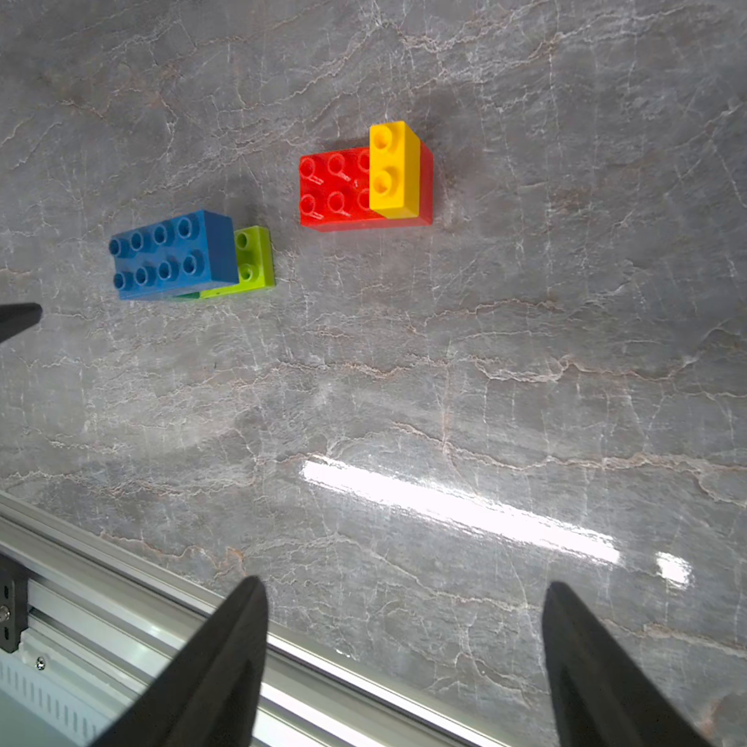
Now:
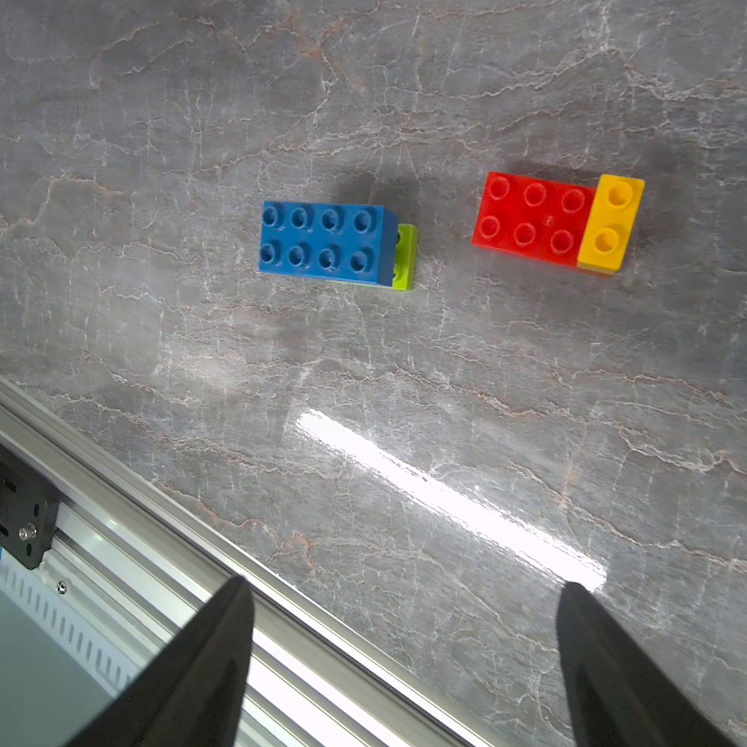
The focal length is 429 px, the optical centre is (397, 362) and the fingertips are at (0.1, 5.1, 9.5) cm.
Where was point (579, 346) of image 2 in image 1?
[422, 294]
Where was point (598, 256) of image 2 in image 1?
[380, 198]
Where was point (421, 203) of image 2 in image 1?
[265, 205]
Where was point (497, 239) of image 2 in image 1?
[317, 214]
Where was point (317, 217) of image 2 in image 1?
[151, 235]
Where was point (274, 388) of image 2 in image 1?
[183, 414]
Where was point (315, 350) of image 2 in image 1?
[209, 367]
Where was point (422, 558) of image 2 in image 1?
[339, 540]
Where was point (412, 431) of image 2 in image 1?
[304, 419]
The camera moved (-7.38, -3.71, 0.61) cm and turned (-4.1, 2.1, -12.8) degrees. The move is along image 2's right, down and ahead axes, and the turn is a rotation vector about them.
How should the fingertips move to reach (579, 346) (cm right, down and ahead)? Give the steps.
Match in image 1: (422, 294)
Lens distortion: small
Without the rotation = (422, 294) rotated by (4.1, -2.1, 12.8) degrees = (425, 268)
Shift in x = 425 - 579 = -154 px
Pixels from centre = 425 - 397 = 28 px
Depth = (focal length * move right - pixels from centre * move ahead) / shift = (429 * (-7.38) - 28 * 0.61) / (-154) = (-3166.02 - 17.08) / (-154) = -3183.1 / (-154) = 20.7 cm
Right of the camera = (x - centre x) * depth / focal length = (579 - 397) * 20.7 / 429 = 8.8 cm
Down from the camera = (y - centre y) * depth / focal length = (346 - 362) * 20.7 / 429 = -0.8 cm
From the fingertips = (right, down, depth) - fingertips = (8.8, -0.8, 20.7) - (0.1, 5.1, 9.5) = (8.7, -5.9, 11.2) cm
If I closed now, would that point be between the fingertips? no
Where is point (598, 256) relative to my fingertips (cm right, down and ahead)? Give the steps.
Match in image 1: (380, 198)
Lens distortion: small
Without the rotation = (380, 198) rotated by (4.1, -2.1, 12.8) degrees = (405, 160)
Shift in x = 405 - 598 = -193 px
Pixels from centre = 405 - 397 = 8 px
Depth = (focal length * move right - pixels from centre * move ahead) / shift = (429 * (-7.38) - 8 * 0.61) / (-193) = (-3166.02 - 4.88) / (-193) = -3170.9 / (-193) = 16.4 cm
Right of the camera: about 7.6 cm
Down from the camera: about -3.8 cm
From the fingertips = (right, down, depth) - fingertips = (7.6, -3.8, 16.4) - (0.1, 5.1, 9.5) = (7.5, -8.9, 6.9) cm
If I closed now, would that point be between the fingertips? no
